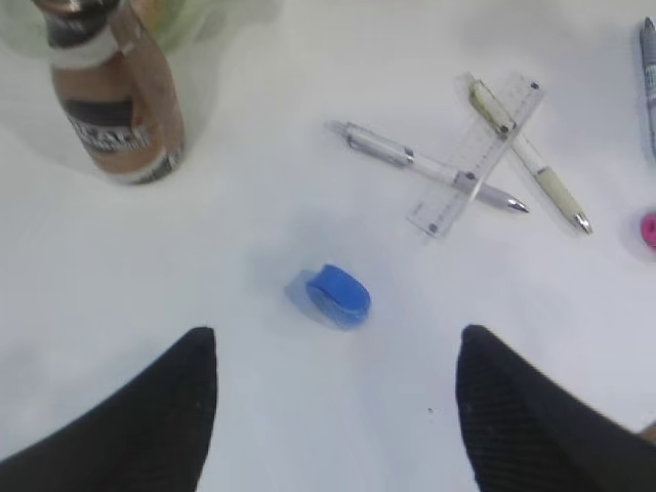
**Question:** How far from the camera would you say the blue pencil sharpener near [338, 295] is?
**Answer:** 27.3 cm

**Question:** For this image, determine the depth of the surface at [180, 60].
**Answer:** 35.9 cm

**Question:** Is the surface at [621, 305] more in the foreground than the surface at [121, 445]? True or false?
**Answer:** False

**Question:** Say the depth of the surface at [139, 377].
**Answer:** 9.3 cm

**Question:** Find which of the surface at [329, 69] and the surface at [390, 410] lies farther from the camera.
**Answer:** The surface at [329, 69]

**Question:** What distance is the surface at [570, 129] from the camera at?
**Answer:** 38.4 cm

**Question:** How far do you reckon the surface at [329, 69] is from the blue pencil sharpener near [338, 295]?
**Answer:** 18.5 cm

